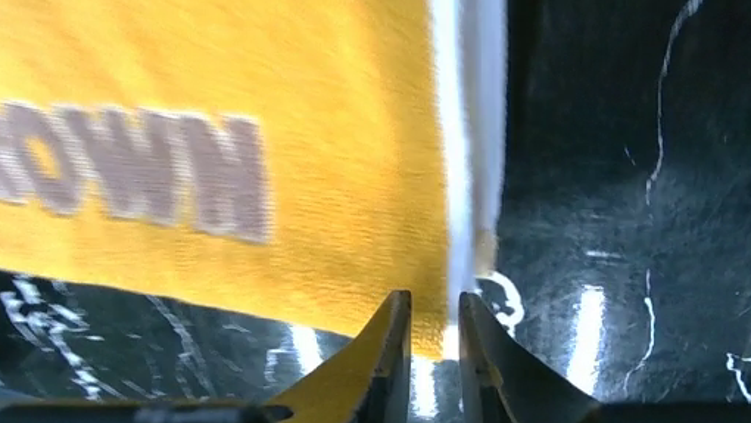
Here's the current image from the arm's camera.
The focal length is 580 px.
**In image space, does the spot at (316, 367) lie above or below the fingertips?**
In the shot, the spot at (316, 367) is below the fingertips.

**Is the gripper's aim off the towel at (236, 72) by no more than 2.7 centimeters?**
nope

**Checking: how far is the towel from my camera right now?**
The picture puts the towel at a depth of 15 centimeters.

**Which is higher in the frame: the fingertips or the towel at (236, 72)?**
In the frame, the towel at (236, 72) appears higher than the fingertips.

